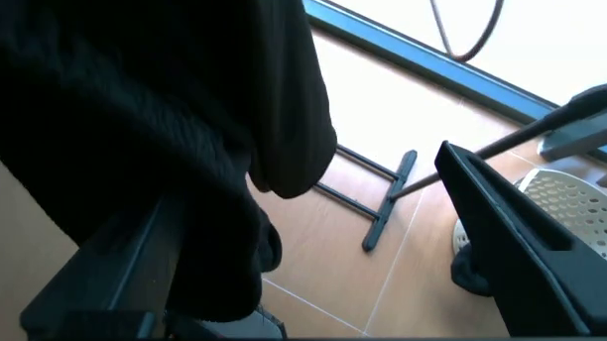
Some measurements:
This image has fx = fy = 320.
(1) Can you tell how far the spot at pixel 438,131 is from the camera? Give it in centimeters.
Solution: 123.4
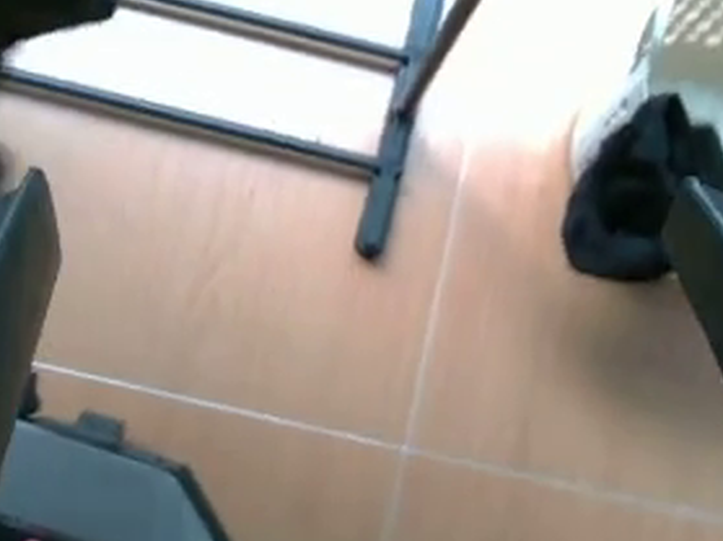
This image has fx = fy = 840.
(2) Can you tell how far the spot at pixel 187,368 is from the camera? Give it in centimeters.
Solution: 112.6
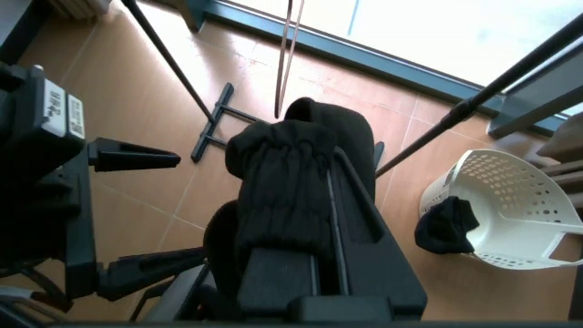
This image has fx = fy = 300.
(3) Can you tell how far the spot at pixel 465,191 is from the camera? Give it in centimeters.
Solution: 126.8
